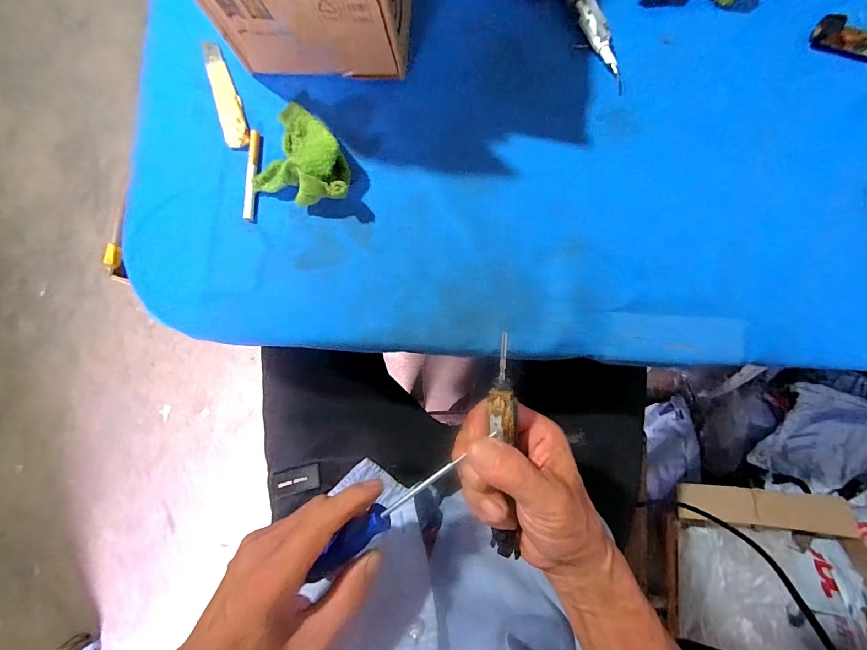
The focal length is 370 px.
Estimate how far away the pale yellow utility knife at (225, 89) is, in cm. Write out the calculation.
Edges: (212, 42), (240, 149)
Real size parallel to the image plane ≈ 10.5 cm
Size in the image = √((240 − 212)² + (149 − 42)²) = 111 px
Depth = focal length × real size / size in the image = 370 × 10.5 / 111 = 35.0 cm
